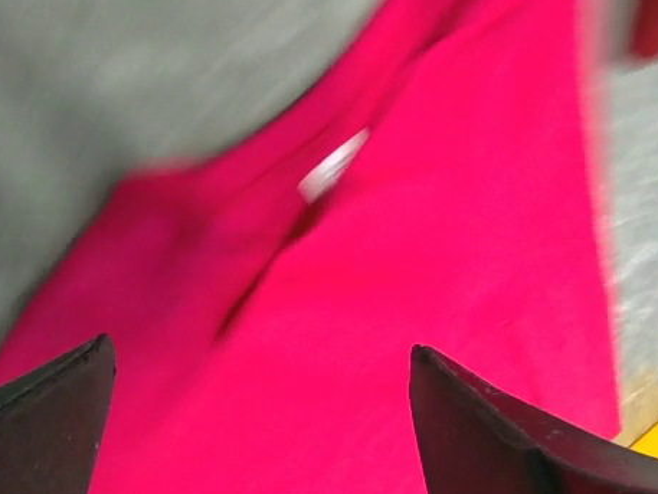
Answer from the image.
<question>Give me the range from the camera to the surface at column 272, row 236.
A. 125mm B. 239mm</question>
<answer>B. 239mm</answer>
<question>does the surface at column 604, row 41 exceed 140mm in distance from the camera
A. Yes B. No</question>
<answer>A. Yes</answer>
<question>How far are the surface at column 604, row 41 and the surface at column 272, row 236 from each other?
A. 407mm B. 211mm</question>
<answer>B. 211mm</answer>
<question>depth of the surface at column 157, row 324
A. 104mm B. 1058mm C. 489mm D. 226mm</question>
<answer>D. 226mm</answer>
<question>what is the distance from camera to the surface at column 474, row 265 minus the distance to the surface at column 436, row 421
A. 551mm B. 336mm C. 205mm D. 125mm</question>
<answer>C. 205mm</answer>
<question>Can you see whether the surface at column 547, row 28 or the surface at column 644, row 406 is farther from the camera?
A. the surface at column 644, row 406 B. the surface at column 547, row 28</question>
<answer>A. the surface at column 644, row 406</answer>
